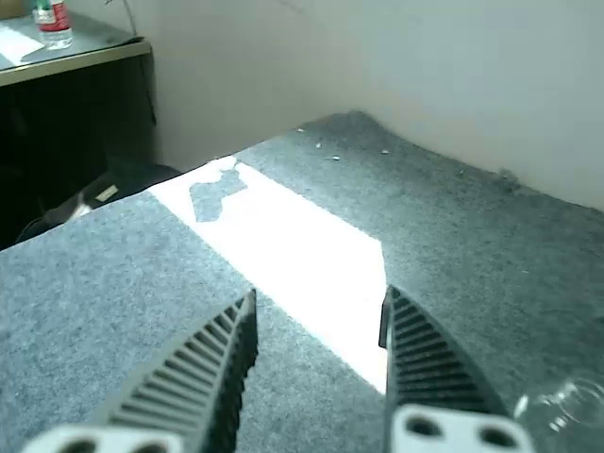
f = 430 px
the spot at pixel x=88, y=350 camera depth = 33 cm
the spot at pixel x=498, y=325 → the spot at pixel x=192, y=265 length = 27 cm
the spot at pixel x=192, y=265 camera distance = 40 cm
